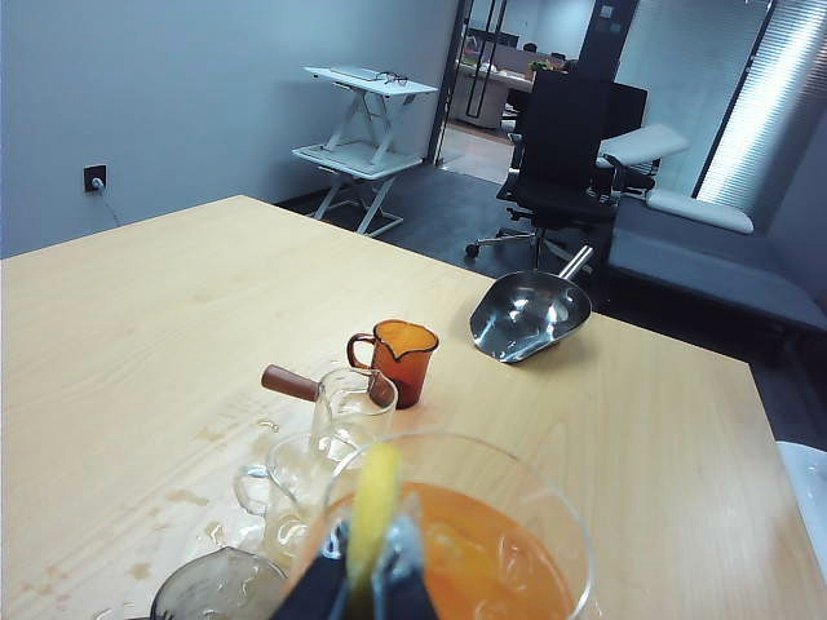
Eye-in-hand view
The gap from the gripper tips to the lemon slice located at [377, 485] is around 1 cm.
